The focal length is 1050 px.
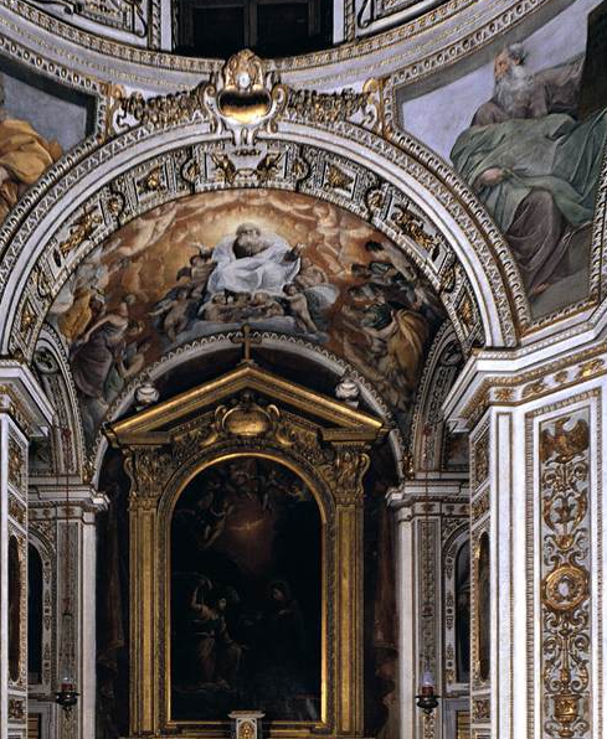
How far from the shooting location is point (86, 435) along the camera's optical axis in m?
15.8

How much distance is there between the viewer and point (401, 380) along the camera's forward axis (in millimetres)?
16029

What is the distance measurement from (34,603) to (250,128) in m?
8.10

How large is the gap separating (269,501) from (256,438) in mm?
1006

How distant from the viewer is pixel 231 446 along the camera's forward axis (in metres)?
16.3

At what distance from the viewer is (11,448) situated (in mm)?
11131

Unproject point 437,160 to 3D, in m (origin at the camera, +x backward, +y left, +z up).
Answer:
(-11.41, -1.41, 2.19)

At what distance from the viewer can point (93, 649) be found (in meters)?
15.5

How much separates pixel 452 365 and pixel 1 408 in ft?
22.1

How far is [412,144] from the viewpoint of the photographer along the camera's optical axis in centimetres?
1145

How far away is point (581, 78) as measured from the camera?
10.2 metres

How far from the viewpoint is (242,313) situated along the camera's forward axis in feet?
52.8

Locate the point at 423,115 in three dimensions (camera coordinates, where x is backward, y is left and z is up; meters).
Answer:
(-11.27, -1.24, 2.61)

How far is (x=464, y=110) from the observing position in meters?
11.0

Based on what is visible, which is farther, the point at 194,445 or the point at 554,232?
the point at 194,445

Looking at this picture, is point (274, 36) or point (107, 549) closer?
point (274, 36)

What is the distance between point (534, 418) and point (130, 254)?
18.4 feet

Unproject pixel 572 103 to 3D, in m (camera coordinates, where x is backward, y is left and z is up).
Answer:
(-10.29, -2.53, 2.48)

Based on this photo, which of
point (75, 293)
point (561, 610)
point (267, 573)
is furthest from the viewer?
point (267, 573)

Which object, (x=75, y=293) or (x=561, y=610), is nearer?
(x=561, y=610)

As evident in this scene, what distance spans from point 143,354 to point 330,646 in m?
5.27

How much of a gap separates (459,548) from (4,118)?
8967mm

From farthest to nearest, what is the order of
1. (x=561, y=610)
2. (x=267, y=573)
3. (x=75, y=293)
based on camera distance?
(x=267, y=573) > (x=75, y=293) > (x=561, y=610)
